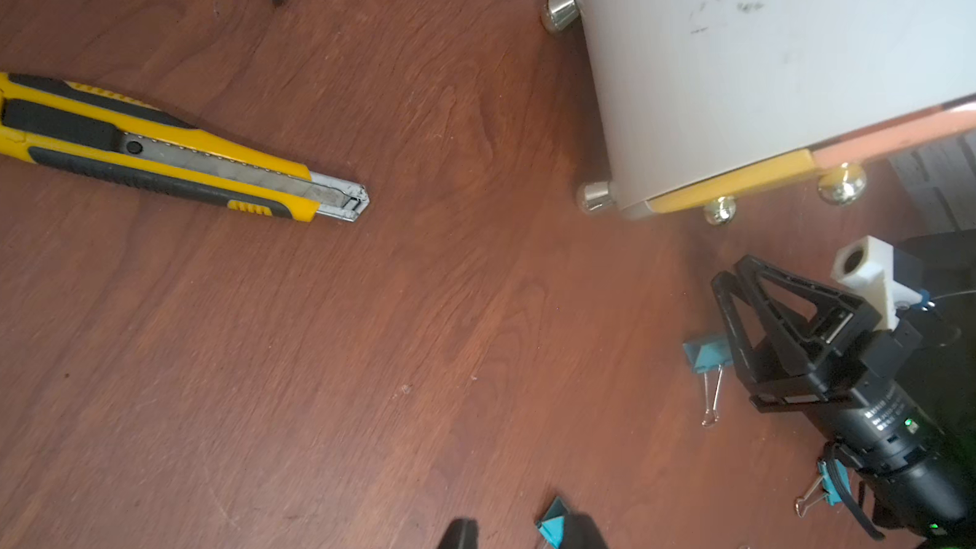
Prompt: Lateral offset direction of the teal binder clip at x=707, y=352 relative to the TCP: left or right?
Response: Right, no doubt.

Prompt: Lateral offset direction of the yellow utility knife at x=72, y=126 relative to the TCP: left or right?
Response: Left, no doubt.

Prompt: In the wrist cam view, is the yellow utility knife at x=72, y=126 up or down from where the gripper points, and by how much? No need to be exact.
Response: You need 7 cm up.

Prompt: how far do the fingers have to go forward to get to the yellow utility knife at x=72, y=126
No need to be exact.
Response: Estimated 12 cm.

Prompt: What is the projected distance from the fingertips to the teal binder clip at x=707, y=352 along the approach direction? No need to be exact.
Response: 25 cm or so.

